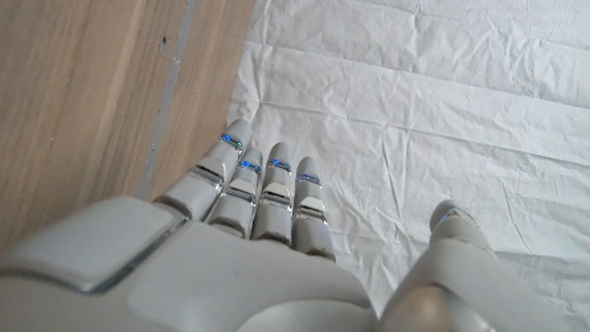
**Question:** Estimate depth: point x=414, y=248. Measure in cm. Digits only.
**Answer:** 54.2

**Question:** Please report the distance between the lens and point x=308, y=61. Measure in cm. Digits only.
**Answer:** 57.4

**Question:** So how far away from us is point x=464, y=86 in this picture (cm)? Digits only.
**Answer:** 58.7

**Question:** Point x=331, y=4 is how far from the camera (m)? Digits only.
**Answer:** 0.588

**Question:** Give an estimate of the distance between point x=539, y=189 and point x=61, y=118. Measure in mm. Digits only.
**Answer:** 765

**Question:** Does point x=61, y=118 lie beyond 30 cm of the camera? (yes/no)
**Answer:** No

